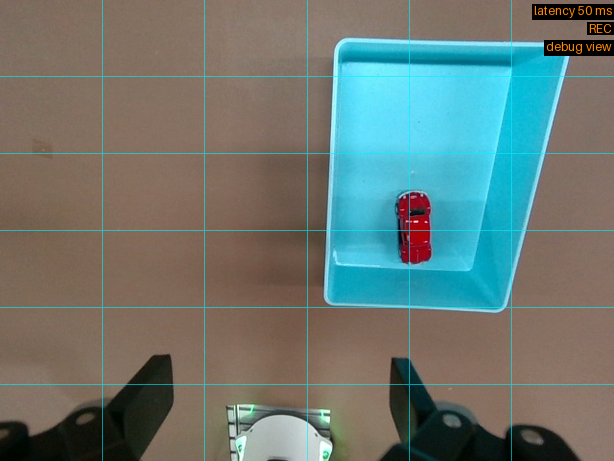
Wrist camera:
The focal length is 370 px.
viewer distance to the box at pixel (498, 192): 19.9 in
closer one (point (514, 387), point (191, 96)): point (191, 96)
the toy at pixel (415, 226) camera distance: 20.4 in
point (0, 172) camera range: 21.8 in
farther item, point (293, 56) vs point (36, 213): point (36, 213)
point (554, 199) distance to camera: 21.1 in
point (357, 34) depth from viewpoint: 18.5 in
